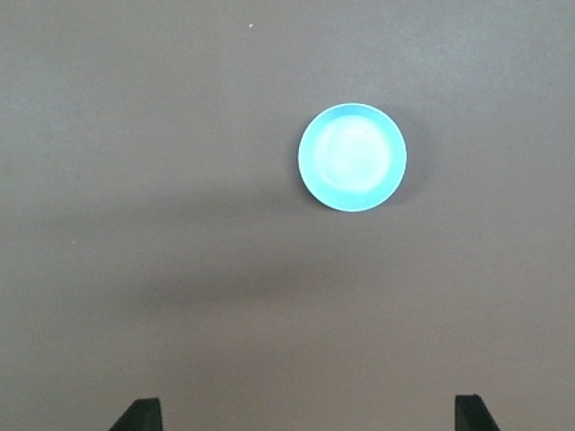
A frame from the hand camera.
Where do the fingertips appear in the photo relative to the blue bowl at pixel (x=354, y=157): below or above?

Below.

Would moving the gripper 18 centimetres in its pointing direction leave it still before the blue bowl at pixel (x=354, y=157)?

Yes.

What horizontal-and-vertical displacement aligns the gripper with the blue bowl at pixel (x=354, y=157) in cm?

3.0 centimetres right, 8.9 centimetres up.

